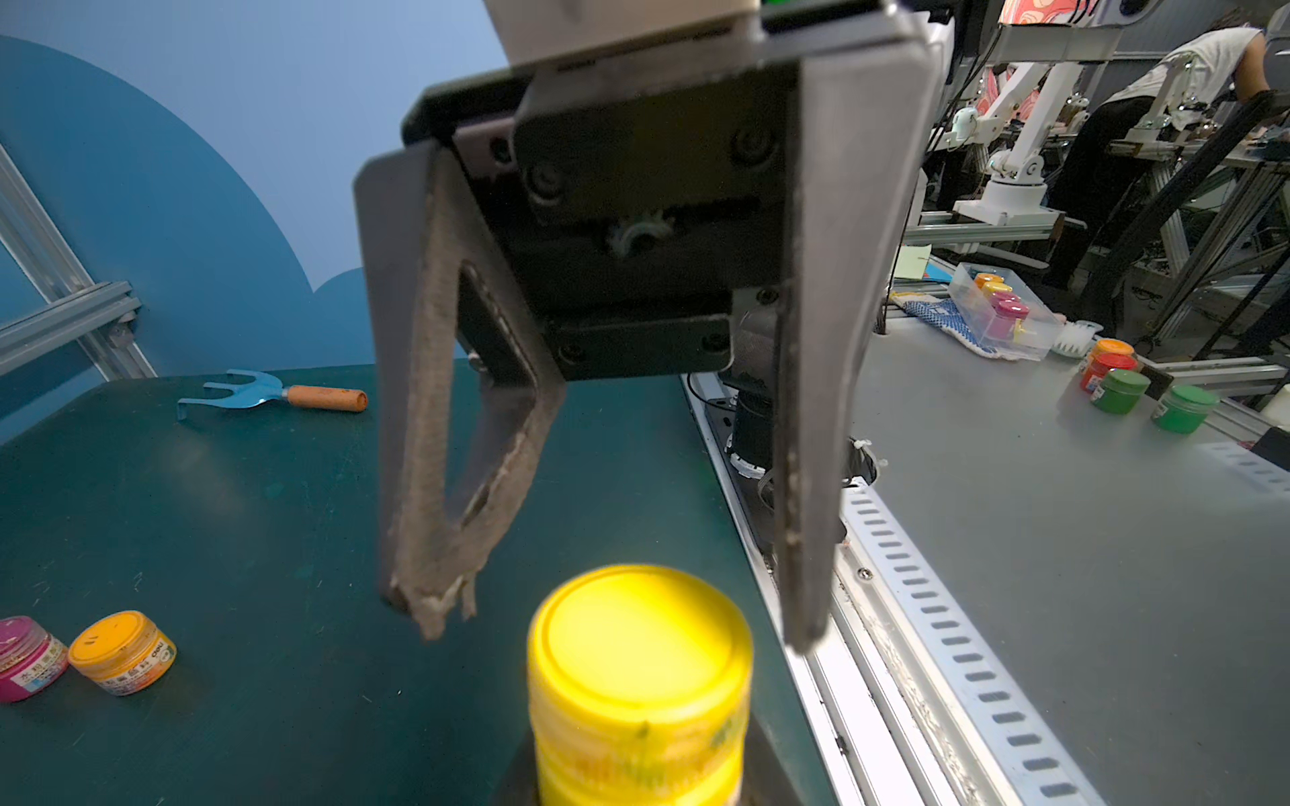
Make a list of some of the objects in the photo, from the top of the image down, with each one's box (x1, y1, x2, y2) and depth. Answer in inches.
- green jar: [1090, 369, 1150, 415]; 19.5 in
- blue garden fork: [177, 369, 368, 421]; 19.2 in

